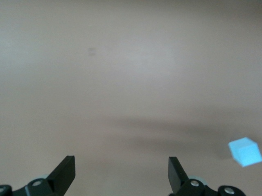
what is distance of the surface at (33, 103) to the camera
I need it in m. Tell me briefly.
I'd say 0.623 meters.
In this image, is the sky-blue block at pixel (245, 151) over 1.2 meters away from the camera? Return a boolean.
False
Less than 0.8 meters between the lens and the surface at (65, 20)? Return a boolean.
True
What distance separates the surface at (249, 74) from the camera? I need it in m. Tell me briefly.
Depth: 0.517 meters.
